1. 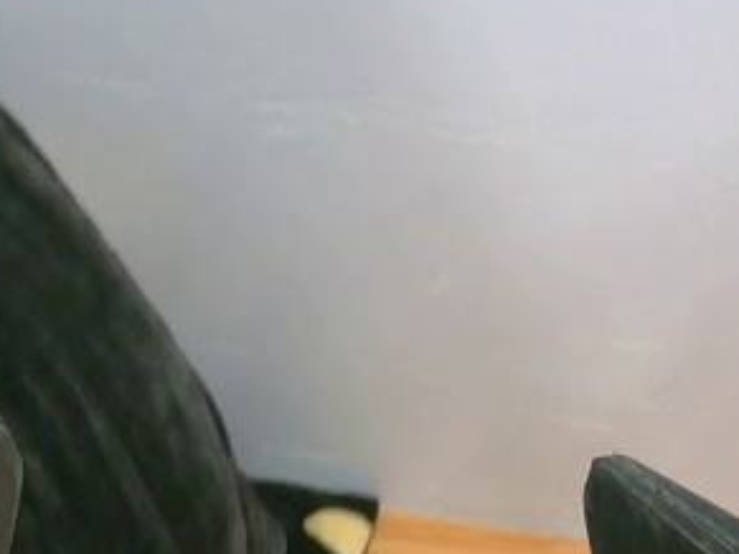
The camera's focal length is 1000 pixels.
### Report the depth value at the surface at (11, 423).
Estimated at 255 millimetres.

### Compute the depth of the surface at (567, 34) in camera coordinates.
Its depth is about 436 millimetres.

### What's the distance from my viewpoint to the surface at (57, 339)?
Around 283 millimetres.

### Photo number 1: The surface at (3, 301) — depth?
Its depth is about 271 millimetres.

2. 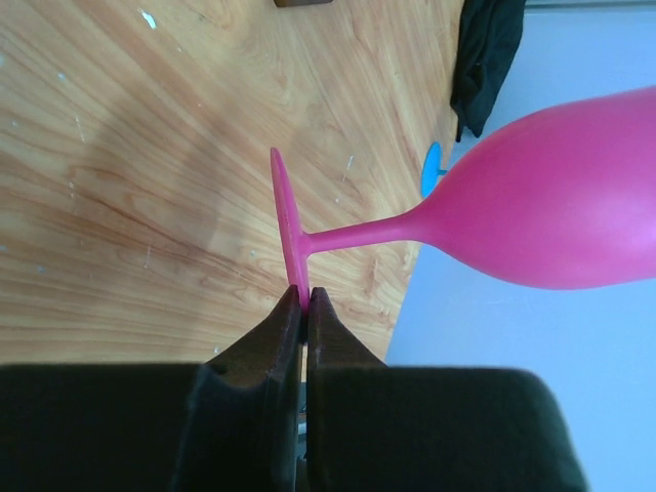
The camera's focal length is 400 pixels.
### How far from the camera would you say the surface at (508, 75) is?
Around 672 millimetres.

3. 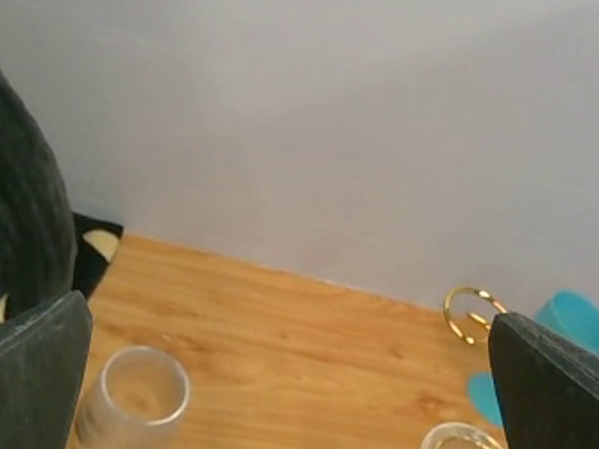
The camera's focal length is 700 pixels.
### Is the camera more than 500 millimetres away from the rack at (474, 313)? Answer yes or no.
yes

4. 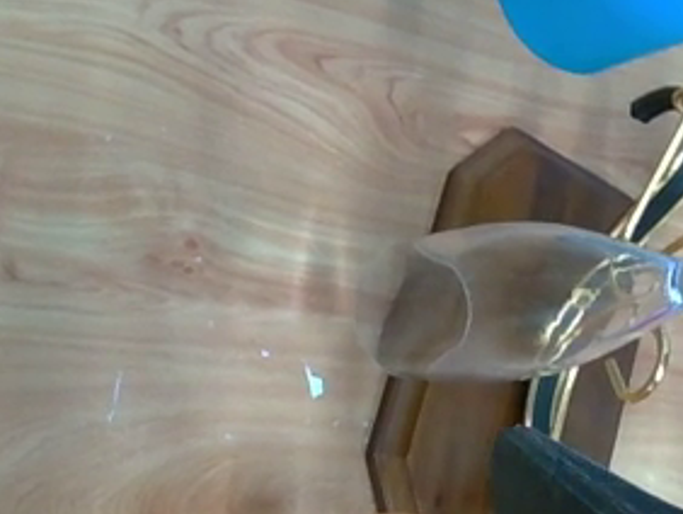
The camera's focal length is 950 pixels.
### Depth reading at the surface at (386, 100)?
About 466 millimetres.

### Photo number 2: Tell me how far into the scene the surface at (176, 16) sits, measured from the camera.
Estimated at 155 millimetres.

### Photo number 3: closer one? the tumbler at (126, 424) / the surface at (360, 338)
The tumbler at (126, 424), I think.

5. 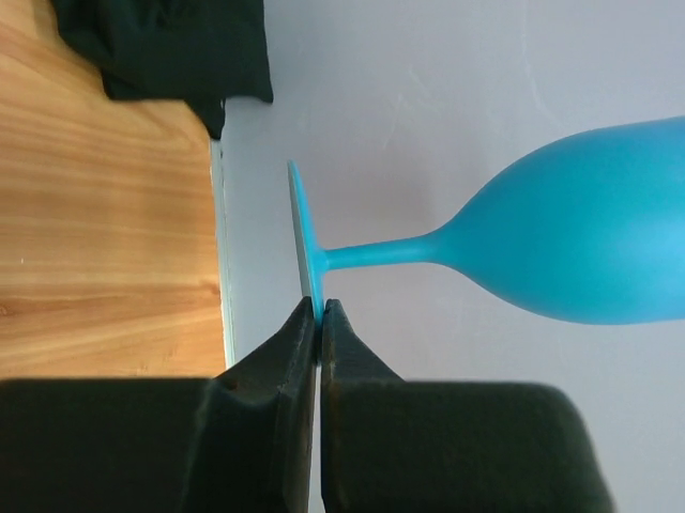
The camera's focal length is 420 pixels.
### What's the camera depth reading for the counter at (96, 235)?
Around 231 millimetres.

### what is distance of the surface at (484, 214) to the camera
Close to 153 millimetres.

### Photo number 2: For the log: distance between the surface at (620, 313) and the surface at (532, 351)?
Straight line: 119 millimetres.

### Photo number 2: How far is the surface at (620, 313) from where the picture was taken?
That's 513 millimetres.

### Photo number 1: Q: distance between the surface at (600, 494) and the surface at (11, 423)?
It comes to 169 millimetres.

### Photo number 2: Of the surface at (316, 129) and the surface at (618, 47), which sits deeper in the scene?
That's the surface at (618, 47).

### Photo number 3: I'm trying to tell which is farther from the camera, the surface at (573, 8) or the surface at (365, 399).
The surface at (365, 399), by depth.

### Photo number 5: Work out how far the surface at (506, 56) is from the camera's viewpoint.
That's 295 millimetres.

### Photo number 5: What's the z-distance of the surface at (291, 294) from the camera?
It's about 363 millimetres away.

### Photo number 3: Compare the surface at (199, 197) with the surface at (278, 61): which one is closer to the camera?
The surface at (278, 61) is nearer.

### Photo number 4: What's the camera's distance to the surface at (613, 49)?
Close to 355 millimetres.

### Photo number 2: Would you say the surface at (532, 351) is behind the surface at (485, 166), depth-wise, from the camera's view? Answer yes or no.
yes

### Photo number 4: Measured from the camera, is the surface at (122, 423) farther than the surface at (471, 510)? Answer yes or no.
no

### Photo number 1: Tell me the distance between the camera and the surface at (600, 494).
Somewhere near 146 millimetres.

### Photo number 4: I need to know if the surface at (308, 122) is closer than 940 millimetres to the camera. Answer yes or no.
yes

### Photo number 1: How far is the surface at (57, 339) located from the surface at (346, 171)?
Looks like 217 millimetres.

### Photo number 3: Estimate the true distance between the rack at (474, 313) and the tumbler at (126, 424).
That's roughly 618 millimetres.

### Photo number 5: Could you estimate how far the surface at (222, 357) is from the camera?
It's about 314 millimetres away.

